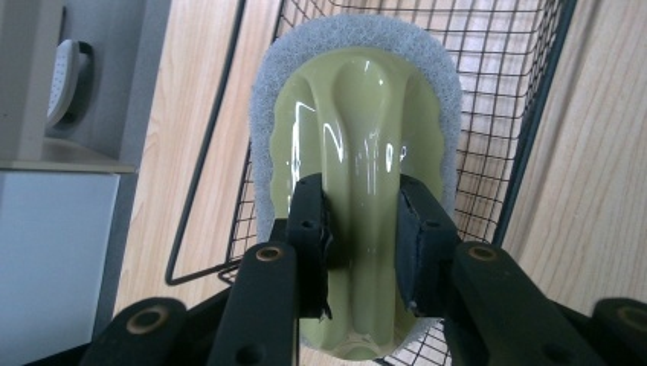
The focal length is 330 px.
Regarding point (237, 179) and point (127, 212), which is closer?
point (237, 179)

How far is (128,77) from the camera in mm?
1429

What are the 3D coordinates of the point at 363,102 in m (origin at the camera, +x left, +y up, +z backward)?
(-0.011, 0.021, -0.088)

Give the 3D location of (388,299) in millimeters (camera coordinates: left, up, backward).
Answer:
(-18, -32, -92)

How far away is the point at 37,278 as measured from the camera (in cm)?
114.1

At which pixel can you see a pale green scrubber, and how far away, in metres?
(359, 153), 0.089 metres

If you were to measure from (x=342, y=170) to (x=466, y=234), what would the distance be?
16.1cm

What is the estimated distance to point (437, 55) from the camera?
0.328 feet

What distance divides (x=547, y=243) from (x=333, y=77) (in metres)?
0.18

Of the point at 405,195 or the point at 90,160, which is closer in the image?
the point at 405,195

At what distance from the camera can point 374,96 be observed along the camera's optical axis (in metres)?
0.09

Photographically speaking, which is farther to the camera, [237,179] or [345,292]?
[237,179]

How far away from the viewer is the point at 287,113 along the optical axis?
101mm

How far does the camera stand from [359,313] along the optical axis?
93 mm

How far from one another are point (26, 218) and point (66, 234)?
0.450 feet

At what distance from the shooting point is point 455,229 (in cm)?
7.4

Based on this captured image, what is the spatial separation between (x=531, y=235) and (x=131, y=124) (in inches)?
61.53

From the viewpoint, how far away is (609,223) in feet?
0.60
